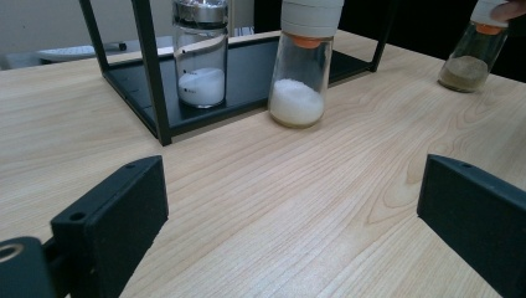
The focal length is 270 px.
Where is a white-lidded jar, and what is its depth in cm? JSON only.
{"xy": [309, 15], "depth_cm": 23.5}
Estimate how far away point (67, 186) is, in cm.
21.2
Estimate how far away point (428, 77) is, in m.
0.476
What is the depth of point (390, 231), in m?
0.200
